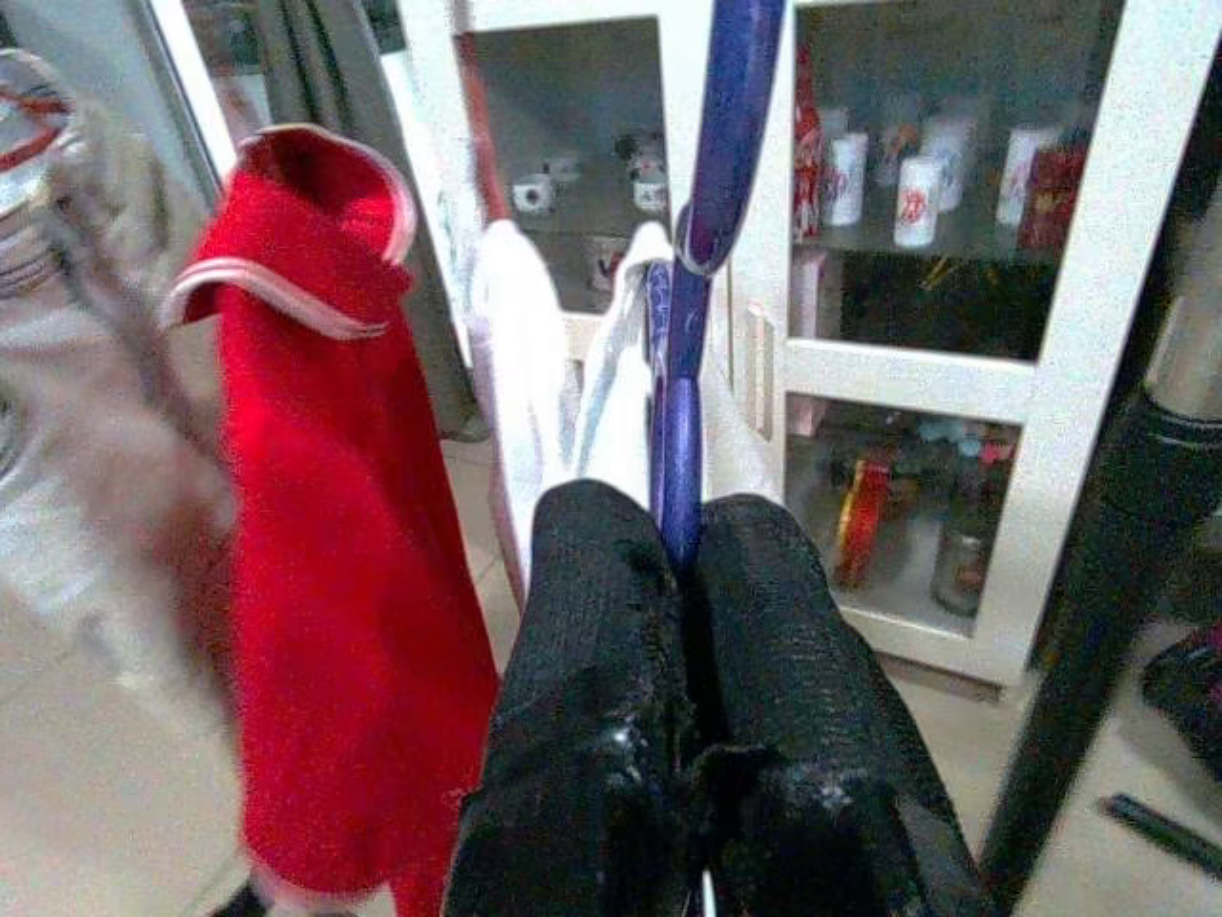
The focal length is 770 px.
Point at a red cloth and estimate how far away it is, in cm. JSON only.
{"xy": [367, 677], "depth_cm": 27.5}
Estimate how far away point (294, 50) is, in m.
1.216
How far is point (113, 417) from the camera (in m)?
0.441
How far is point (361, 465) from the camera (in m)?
0.288
